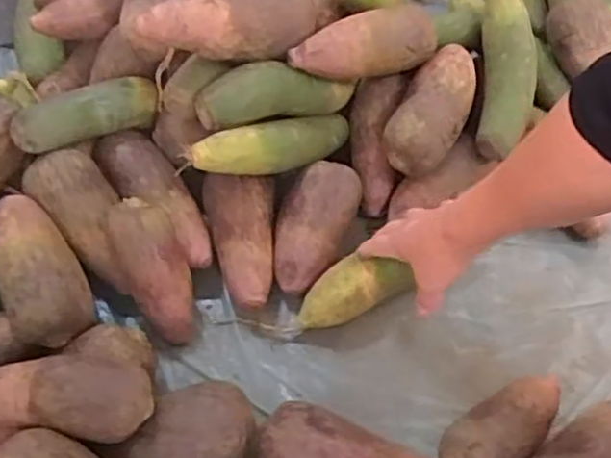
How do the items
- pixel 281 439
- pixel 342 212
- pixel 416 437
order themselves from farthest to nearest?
pixel 342 212
pixel 416 437
pixel 281 439

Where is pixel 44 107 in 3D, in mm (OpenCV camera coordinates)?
(-258, -121, 702)

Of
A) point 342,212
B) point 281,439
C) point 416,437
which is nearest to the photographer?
point 281,439

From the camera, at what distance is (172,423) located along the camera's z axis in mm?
576

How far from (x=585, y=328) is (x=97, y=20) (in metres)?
0.64

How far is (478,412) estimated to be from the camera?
1.959ft

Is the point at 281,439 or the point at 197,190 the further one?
the point at 197,190

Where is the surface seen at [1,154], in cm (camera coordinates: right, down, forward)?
(-30.0, -7.4, 70.1)

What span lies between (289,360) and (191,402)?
0.13 metres

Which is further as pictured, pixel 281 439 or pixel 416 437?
pixel 416 437

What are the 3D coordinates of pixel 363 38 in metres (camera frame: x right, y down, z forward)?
(0.057, -0.187, 0.684)

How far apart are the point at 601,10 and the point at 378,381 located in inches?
17.93

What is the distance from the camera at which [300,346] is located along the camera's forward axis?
693 millimetres

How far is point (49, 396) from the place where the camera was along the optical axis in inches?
21.13

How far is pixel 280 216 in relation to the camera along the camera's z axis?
2.354 ft

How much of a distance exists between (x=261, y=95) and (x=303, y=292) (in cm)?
20.4

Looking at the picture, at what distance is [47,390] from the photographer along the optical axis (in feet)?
1.76

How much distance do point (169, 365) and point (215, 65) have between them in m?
0.30

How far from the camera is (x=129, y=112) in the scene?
0.75 m

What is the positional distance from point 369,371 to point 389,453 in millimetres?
117

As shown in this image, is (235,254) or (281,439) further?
(235,254)

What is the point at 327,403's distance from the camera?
66.0 cm

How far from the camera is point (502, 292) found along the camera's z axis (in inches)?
28.28
